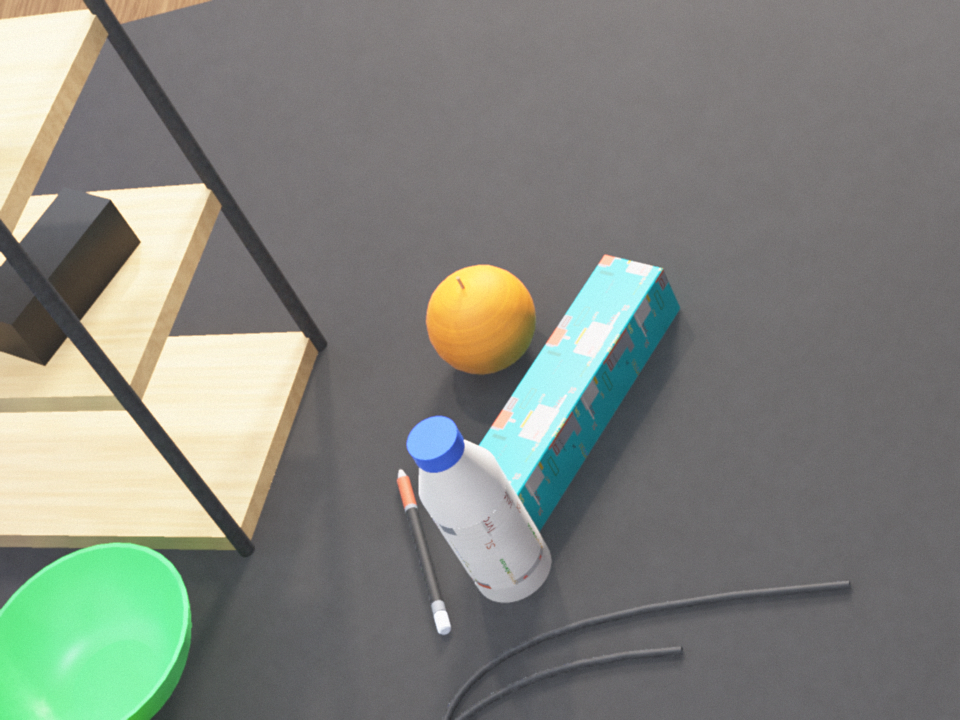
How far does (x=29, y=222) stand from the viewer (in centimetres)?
138.0

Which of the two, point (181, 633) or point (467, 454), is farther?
point (181, 633)

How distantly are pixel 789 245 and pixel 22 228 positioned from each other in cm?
50.2

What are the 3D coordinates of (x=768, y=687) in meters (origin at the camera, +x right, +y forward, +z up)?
(0.160, 1.160, -0.181)

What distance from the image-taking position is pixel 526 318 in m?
1.35

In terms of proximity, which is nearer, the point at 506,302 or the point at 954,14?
the point at 506,302

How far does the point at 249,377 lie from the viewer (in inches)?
56.65

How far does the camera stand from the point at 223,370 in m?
1.45

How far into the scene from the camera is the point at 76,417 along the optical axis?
147.6 centimetres

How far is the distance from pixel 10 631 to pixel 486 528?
13.36 inches

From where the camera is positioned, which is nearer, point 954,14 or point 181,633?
point 181,633

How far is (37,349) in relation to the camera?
1276mm

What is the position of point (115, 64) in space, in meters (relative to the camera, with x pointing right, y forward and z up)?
(-0.305, 1.755, 0.247)

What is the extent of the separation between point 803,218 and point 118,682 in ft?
1.75

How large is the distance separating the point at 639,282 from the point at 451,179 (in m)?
0.24

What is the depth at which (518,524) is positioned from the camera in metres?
1.22

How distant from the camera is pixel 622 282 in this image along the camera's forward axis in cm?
133.3

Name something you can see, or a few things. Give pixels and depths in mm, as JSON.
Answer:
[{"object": "pen", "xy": [423, 554], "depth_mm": 1296}, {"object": "block", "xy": [71, 261], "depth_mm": 1282}]
